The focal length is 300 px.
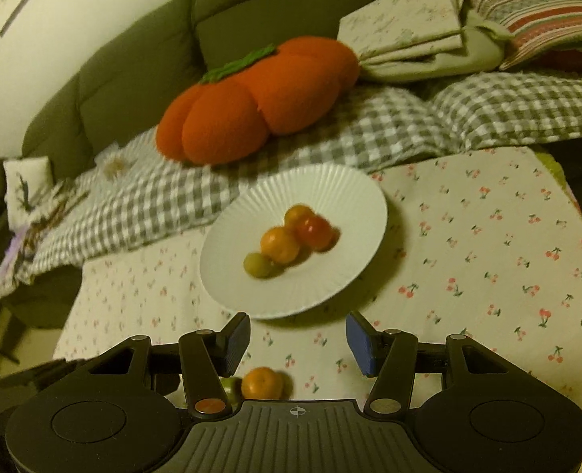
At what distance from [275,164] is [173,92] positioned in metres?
0.644

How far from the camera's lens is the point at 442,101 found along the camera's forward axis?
0.422m

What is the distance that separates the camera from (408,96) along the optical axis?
1.414 feet

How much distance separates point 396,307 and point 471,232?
11.4 centimetres

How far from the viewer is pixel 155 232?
46.2cm

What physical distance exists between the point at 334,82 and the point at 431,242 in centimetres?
24.8

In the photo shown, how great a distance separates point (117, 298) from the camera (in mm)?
416

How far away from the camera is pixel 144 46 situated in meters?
0.767

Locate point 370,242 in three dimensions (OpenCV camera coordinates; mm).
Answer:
(71, 5, 261)

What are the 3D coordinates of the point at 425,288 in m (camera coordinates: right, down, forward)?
(0.120, 0.046, 0.246)

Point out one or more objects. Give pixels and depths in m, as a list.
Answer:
- orange fruit (262,383): 0.219 m
- white ribbed plate (330,186): 0.349 m
- orange pumpkin cushion (257,98): 0.363 m

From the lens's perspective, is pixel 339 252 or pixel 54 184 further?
pixel 54 184

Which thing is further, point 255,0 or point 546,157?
point 255,0

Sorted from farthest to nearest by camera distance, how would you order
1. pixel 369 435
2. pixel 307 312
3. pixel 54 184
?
1. pixel 54 184
2. pixel 307 312
3. pixel 369 435

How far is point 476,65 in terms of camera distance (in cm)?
36.6

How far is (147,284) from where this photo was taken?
40.9 cm

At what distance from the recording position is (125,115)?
87.5cm

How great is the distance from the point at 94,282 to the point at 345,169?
19.33 inches
